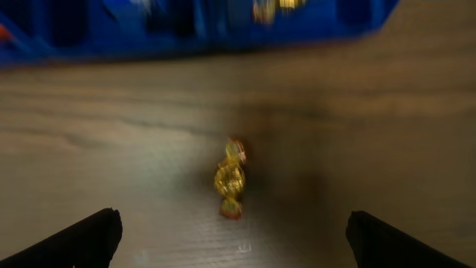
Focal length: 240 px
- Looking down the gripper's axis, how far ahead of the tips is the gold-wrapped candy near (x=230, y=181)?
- About 5.6 cm.
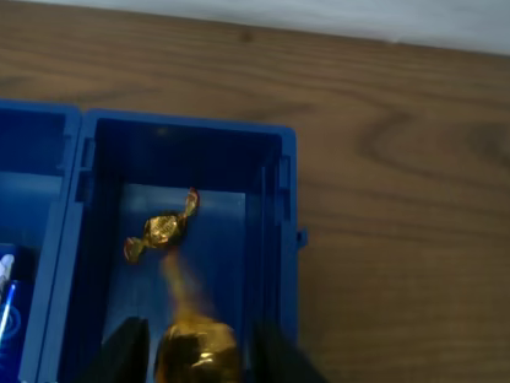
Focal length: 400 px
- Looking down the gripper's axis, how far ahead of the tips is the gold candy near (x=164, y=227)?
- About 13.2 cm.
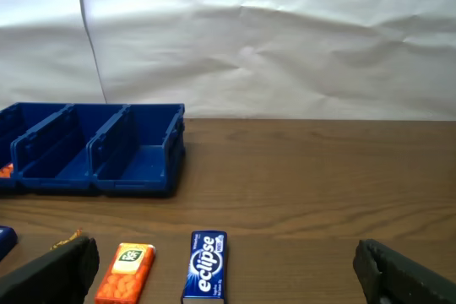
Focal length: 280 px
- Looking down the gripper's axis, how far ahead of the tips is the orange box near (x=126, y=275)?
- About 9.7 cm.
